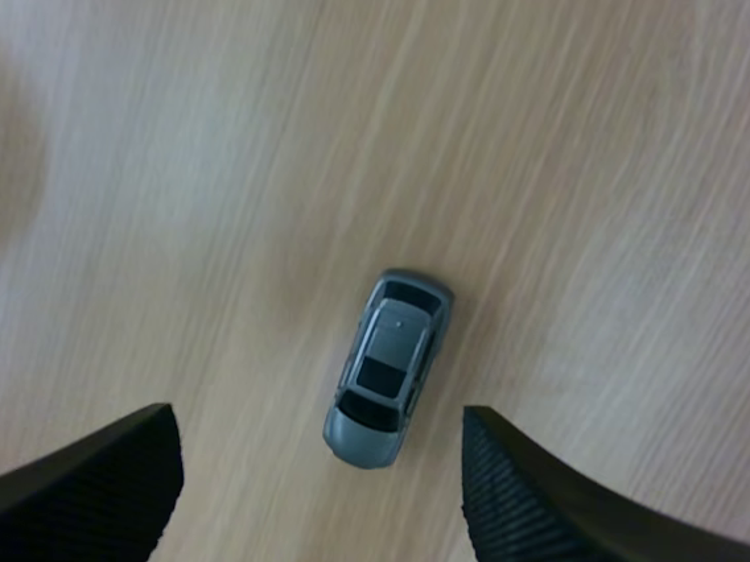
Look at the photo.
grip width for the car: 2.5 cm.
max dimension of the car: 6.8 cm.
